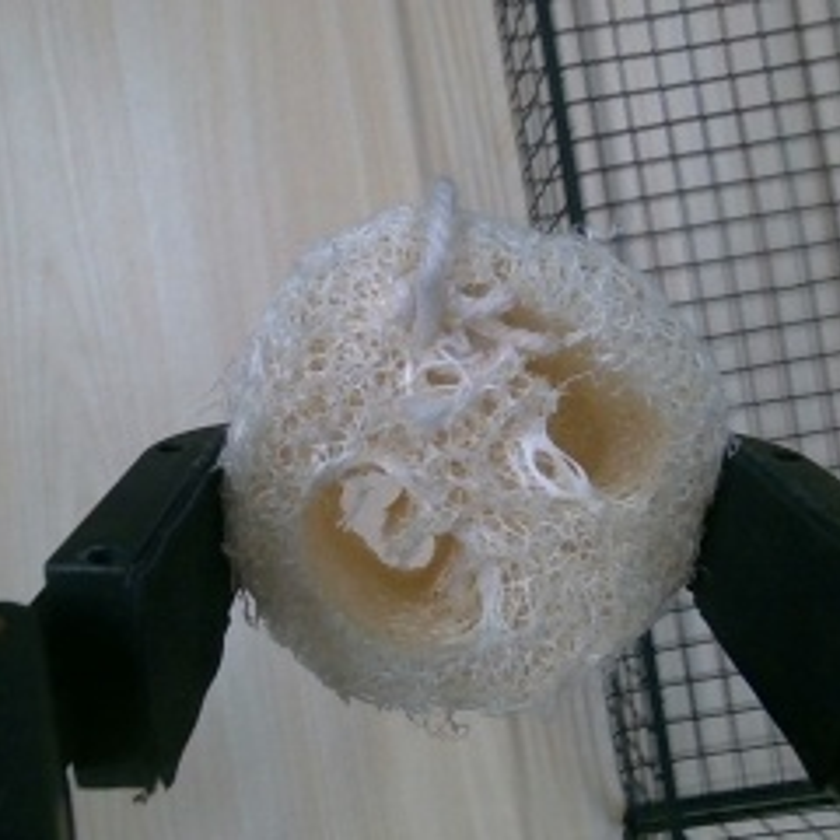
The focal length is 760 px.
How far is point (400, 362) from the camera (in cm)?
7.4
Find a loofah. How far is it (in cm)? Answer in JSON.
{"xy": [470, 456], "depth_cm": 7.5}
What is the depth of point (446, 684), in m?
0.080
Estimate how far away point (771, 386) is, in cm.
26.6
